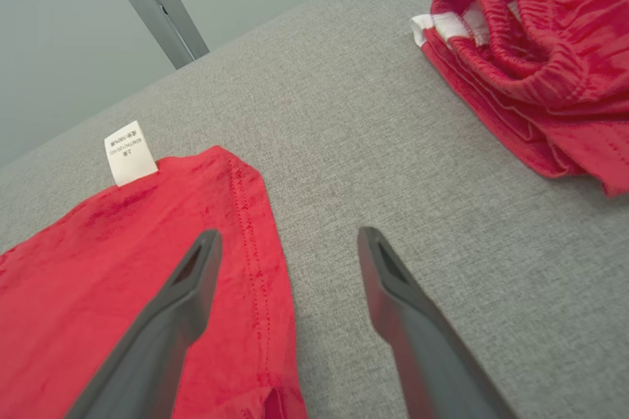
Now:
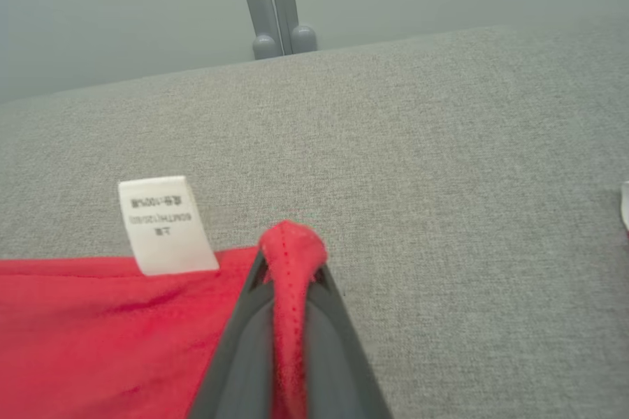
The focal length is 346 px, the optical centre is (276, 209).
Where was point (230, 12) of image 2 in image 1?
[152, 62]
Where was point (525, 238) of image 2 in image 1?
[355, 79]
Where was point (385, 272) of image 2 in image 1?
[267, 134]
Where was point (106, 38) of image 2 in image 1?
[58, 117]
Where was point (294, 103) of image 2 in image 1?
[195, 77]
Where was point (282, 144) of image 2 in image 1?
[189, 101]
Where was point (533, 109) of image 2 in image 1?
[355, 15]
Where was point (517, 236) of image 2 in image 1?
[349, 80]
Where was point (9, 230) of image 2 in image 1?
[3, 231]
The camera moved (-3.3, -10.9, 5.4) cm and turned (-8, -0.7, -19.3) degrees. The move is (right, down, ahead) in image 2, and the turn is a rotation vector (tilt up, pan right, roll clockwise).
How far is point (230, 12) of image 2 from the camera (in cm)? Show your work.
Match in image 1: (152, 62)
Lens distortion: small
Without the rotation = (152, 62) rotated by (8, 0.7, 19.3) degrees = (215, -33)
Parallax in y = -33 - 12 = -45 px
Pixels from centre = -33 - 209 = -242 px
Depth = (focal length × move down - pixels from centre × move ahead) / parallax = (346 × (-10.9) - (-242) × 5.4) / (-45) = (-3771.4 - (-1306.8)) / (-45) = -2464.6 / (-45) = 54.8 cm
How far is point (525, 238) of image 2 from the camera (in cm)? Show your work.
Match in image 1: (355, 79)
Lens distortion: small
Without the rotation = (355, 79) rotated by (8, 0.7, 19.3) degrees = (414, 58)
Parallax in y = 58 - 238 = -180 px
Pixels from centre = 58 - 209 = -151 px
Depth = (focal length × move down - pixels from centre × move ahead) / parallax = (346 × (-10.9) - (-151) × 5.4) / (-180) = (-3771.4 - (-815.4)) / (-180) = -2956 / (-180) = 16.4 cm
